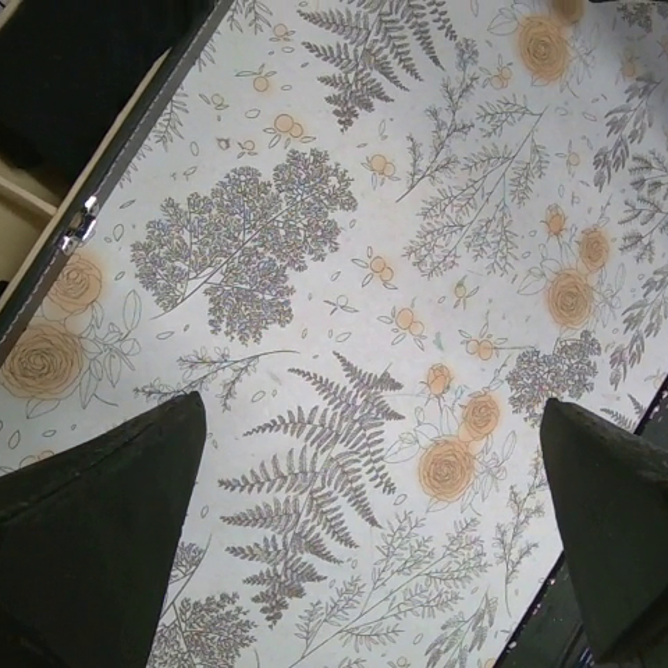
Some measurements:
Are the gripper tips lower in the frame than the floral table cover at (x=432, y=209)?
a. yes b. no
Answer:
a
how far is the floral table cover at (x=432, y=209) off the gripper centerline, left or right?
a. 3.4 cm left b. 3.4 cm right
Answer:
b
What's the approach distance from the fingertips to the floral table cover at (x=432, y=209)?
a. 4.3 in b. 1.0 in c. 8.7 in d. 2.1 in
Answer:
c
